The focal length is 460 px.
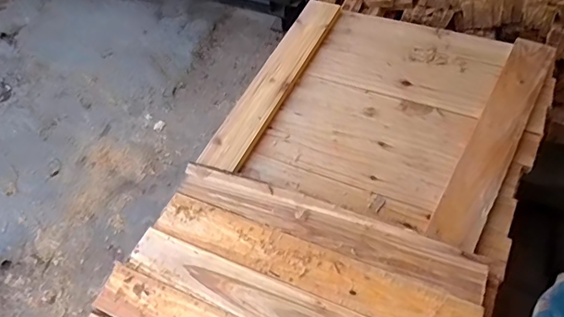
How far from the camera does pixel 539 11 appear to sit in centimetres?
105.9

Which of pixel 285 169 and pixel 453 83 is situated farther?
pixel 453 83

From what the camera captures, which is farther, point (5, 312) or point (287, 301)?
point (5, 312)

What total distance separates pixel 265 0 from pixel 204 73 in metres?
0.343

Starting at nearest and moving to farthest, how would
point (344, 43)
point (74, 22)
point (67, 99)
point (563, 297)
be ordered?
point (563, 297), point (344, 43), point (67, 99), point (74, 22)

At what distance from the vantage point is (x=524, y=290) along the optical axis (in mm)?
1229

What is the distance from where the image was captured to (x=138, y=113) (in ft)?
5.275

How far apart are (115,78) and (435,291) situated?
1.454 meters

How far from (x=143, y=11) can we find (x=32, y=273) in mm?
1171

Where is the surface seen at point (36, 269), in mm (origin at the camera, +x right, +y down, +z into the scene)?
(-697, 315, 1255)

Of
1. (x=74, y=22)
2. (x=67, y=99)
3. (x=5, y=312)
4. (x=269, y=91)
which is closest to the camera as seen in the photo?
(x=269, y=91)

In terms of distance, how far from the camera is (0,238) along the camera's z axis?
130.8 cm

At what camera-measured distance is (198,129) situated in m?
1.554

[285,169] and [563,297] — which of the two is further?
[285,169]

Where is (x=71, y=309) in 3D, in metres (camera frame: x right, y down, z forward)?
(-0.565, 0.406, 1.189)

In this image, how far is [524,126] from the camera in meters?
0.832

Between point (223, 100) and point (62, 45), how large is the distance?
74.9 centimetres

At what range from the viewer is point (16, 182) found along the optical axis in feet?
4.680

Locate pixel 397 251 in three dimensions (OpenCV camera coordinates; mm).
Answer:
(166, 135, 671)

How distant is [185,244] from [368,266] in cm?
27.5

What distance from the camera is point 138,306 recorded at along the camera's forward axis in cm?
63.8

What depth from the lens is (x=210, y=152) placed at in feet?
2.697

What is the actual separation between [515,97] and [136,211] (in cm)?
103.9
